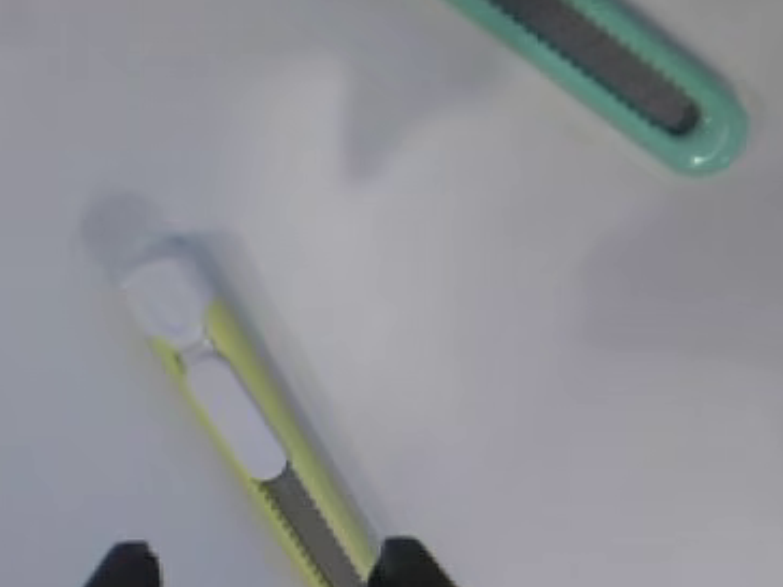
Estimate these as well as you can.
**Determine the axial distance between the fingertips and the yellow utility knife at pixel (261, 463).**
0.070 m

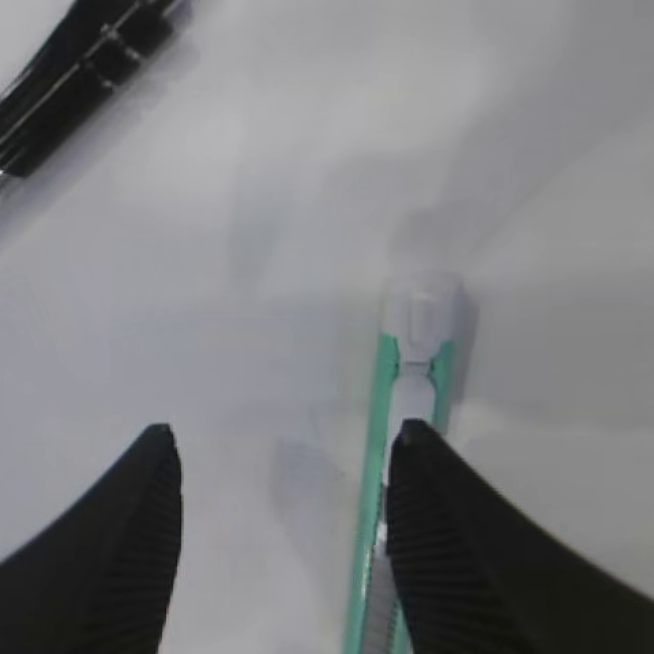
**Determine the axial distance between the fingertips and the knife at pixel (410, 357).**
0.019 m

